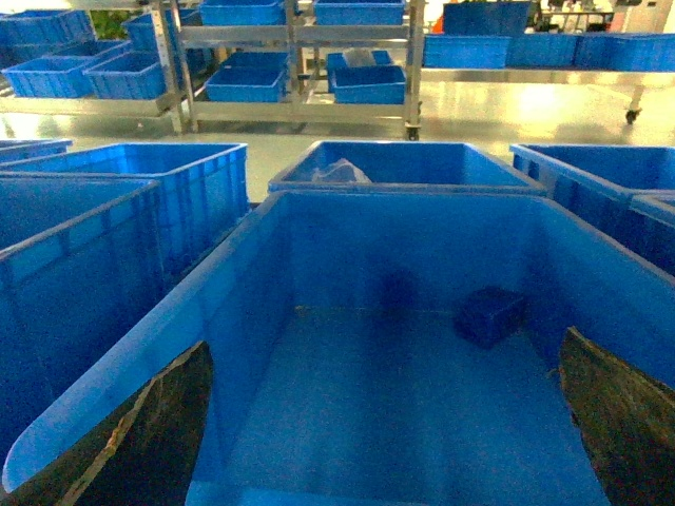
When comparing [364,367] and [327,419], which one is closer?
[327,419]

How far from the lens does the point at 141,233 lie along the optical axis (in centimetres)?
52.0

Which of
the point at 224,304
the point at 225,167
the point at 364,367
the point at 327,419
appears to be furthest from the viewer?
the point at 225,167

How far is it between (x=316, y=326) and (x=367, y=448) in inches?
7.32

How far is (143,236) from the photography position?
20.74 inches

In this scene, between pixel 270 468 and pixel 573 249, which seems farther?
pixel 573 249

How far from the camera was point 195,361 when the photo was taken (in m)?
0.092

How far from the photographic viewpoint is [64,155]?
806 millimetres

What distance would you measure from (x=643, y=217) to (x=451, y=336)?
9.76 inches

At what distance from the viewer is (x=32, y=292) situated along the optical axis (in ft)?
1.119

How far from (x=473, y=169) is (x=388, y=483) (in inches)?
25.66

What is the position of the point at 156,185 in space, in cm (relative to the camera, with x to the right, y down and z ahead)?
(-24.8, -10.3, 55.7)

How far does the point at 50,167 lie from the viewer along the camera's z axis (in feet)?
2.531

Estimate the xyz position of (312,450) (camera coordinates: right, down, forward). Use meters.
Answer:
(-0.028, 0.156, 0.355)

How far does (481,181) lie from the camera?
774 mm

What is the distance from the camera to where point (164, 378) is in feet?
0.267

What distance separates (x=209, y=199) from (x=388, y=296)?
1.342ft

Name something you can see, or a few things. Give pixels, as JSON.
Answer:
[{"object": "clear plastic bag", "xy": [340, 170]}, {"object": "stainless-steel rack", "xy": [301, 63]}, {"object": "large blue bin", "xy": [264, 316]}]
